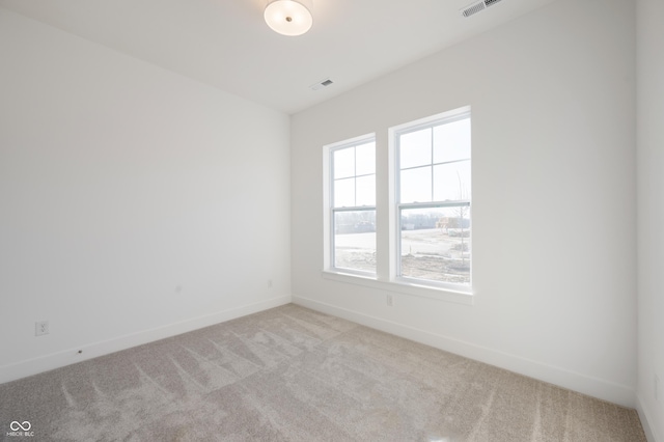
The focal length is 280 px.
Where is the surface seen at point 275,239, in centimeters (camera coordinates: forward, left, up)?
(428, 86, -28)

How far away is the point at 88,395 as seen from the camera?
2.08 m

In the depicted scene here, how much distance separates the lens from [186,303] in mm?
3312

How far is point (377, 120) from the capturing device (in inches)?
132

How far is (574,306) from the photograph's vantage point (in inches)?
83.4

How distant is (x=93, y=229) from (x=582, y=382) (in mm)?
4331

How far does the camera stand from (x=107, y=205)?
277cm

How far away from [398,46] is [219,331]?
11.9 feet

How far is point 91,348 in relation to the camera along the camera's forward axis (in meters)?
2.65

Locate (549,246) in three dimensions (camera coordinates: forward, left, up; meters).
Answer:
(2.22, -1.73, -0.20)

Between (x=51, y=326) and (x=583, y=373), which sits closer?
(x=583, y=373)

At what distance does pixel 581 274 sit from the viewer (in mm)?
2090

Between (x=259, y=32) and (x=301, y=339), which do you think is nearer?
(x=259, y=32)

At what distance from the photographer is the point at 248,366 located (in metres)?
2.49

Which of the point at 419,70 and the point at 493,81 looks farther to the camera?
the point at 419,70

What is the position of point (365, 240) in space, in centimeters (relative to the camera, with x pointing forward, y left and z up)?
(368, -44, -25)

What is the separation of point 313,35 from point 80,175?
2534mm

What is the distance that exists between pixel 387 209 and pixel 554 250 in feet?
5.18

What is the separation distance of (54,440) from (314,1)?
11.2 ft

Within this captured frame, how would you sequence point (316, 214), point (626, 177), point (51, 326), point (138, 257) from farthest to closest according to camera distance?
point (316, 214)
point (138, 257)
point (51, 326)
point (626, 177)

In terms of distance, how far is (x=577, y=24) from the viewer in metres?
2.10

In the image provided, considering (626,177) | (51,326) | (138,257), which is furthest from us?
(138,257)

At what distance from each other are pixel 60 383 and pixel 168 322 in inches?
39.0
